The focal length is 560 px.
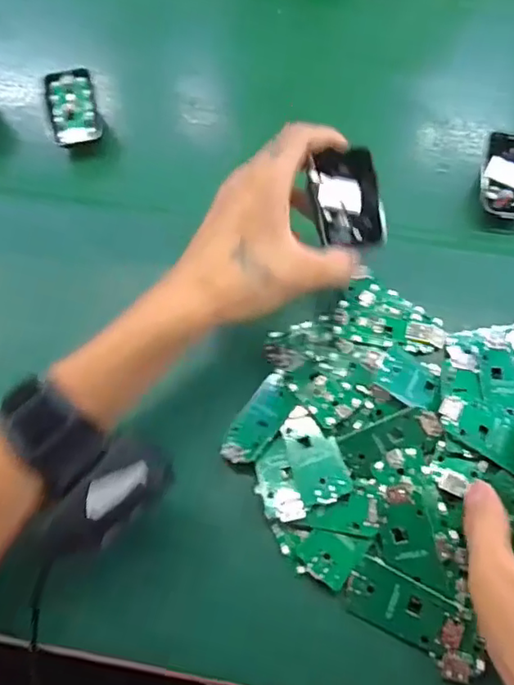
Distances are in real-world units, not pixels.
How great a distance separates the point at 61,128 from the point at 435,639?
46.9 cm

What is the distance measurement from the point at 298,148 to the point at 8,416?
0.212 metres

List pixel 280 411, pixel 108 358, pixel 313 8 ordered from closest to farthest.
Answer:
pixel 108 358, pixel 280 411, pixel 313 8

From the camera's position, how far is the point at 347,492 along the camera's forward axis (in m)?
0.344

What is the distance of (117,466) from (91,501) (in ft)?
0.065

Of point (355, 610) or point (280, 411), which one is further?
point (280, 411)

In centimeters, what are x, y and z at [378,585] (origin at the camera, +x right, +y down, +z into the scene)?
(7.0, 13.7, 33.1)

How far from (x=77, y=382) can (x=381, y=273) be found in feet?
1.132

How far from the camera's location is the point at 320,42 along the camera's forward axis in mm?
692

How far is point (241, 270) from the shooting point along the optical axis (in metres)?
0.302

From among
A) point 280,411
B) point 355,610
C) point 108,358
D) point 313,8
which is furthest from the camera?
point 313,8

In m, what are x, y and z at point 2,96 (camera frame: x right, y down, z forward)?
(-0.236, -0.229, 0.509)

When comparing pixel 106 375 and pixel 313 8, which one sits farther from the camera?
pixel 313 8

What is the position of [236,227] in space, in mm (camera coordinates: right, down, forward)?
(-11, -65, 308)

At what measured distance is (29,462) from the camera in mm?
288

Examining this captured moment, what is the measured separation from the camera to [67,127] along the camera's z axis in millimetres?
479

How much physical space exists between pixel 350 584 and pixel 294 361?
137mm

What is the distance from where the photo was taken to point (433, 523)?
0.333 m

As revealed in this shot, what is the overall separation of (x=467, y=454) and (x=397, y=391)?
2.20 inches

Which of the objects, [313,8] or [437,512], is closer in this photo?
[437,512]

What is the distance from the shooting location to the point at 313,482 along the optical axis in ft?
1.129

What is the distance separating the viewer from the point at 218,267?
0.993 feet

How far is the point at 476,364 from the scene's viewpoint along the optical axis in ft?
1.181
